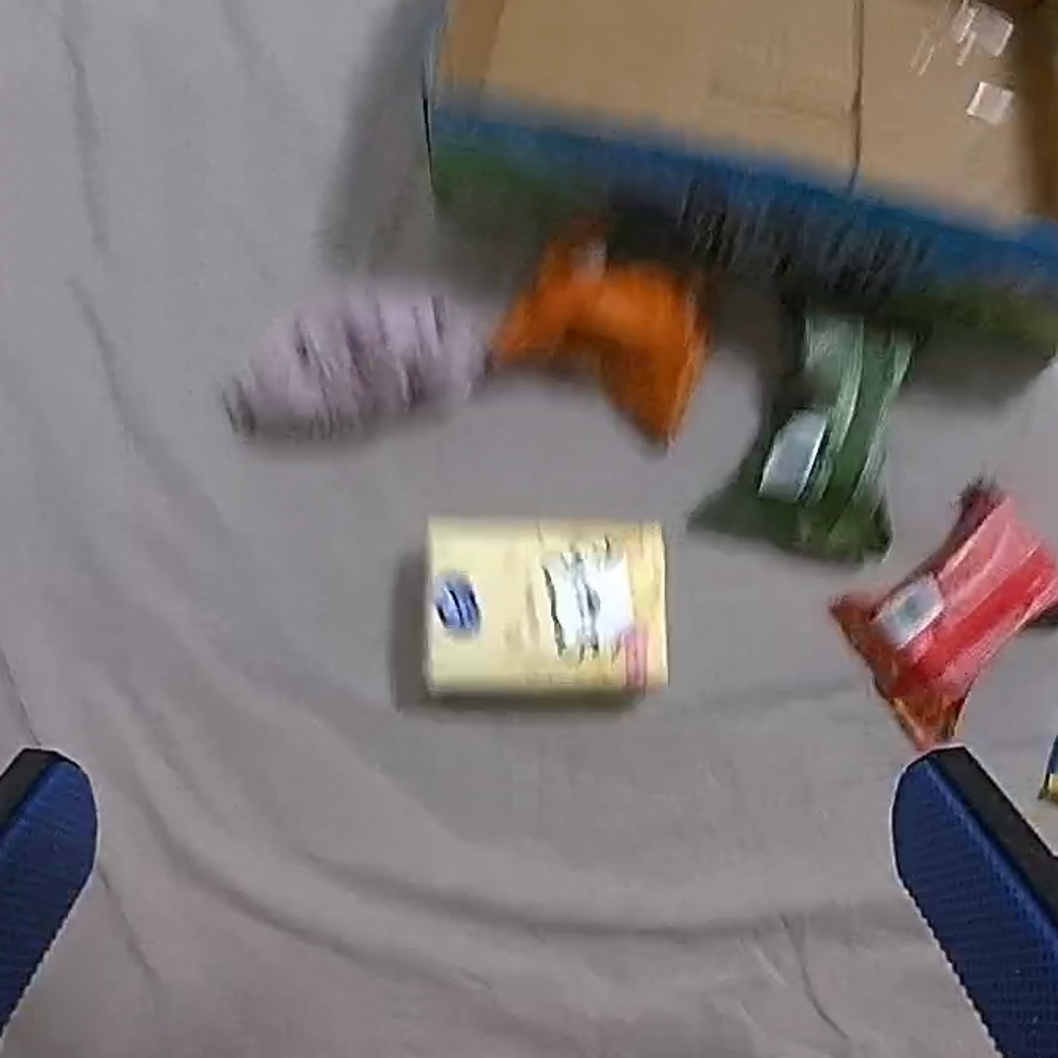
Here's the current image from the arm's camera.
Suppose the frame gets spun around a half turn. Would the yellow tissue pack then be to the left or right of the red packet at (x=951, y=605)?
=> right
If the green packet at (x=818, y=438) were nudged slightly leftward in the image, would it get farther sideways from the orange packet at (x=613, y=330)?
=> no
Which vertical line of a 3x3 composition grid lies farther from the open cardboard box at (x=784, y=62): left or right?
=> left
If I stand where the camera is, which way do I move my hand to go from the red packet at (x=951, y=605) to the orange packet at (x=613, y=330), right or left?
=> left
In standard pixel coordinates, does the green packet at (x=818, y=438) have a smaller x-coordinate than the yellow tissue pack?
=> no
